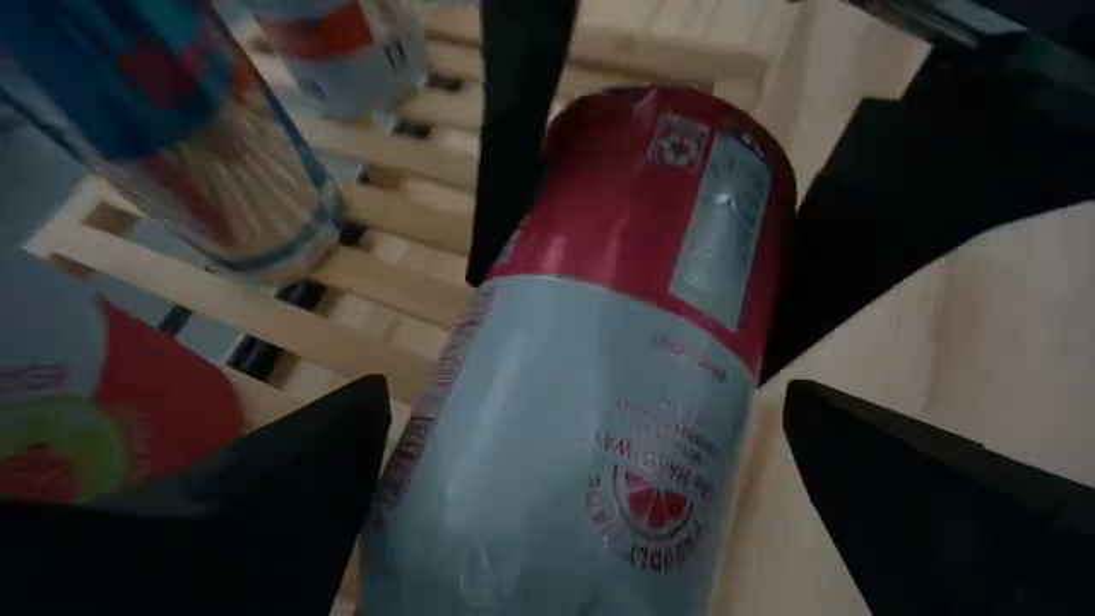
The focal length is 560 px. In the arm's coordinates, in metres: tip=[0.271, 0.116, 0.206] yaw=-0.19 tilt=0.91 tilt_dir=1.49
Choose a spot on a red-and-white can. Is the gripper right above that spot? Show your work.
Red-and-white can: pixel (348, 43)
Going straight down, the gripper lands at: (602, 409)
Gap right in the picture ≈ -0.084 m
Gap up in the picture ≈ 0.145 m
Picture right, in the arm's axes = (cos(yaw), sin(yaw)) = (cos(-0.19), sin(-0.19)) = (0.982, -0.189)
Picture up, in the arm's axes = (-sin(yaw), cos(yaw)) = (0.189, 0.982)
Move = gap right × picture right + gap up × picture up = -0.084 × (0.982, -0.189) + 0.145 × (0.189, 0.982) = (-0.055, 0.158) m
New position = tip + move = (0.271, 0.116) + (-0.055, 0.158) = (0.216, 0.274) m
Length of the move = √((-0.055)² + 0.158²) = 0.167 m
Lined up (within 0.02 m)? 0.167 ≥ 0.02, so no
